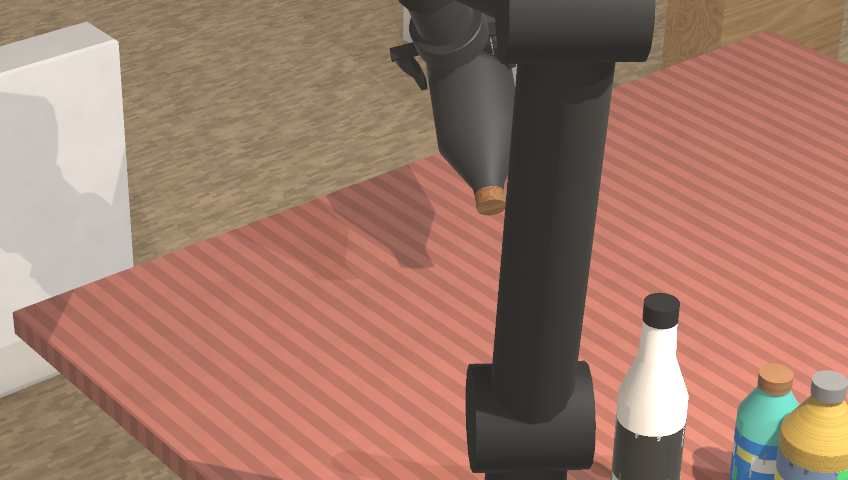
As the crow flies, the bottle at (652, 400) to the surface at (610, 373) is 0.30 meters.
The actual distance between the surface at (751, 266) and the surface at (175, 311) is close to 0.62 meters.
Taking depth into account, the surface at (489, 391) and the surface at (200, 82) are 2.60 meters apart.
